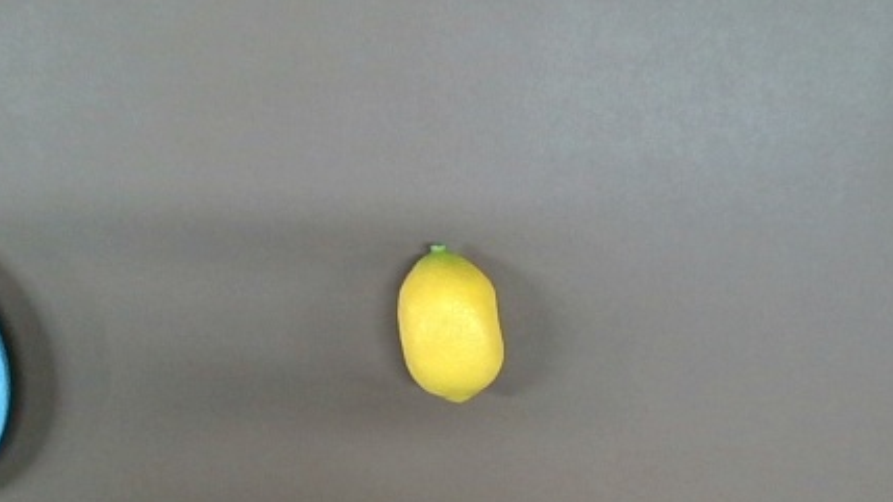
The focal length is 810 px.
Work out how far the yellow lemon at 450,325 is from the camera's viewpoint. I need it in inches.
18.0
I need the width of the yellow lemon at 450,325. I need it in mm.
60
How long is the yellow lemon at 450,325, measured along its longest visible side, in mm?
96
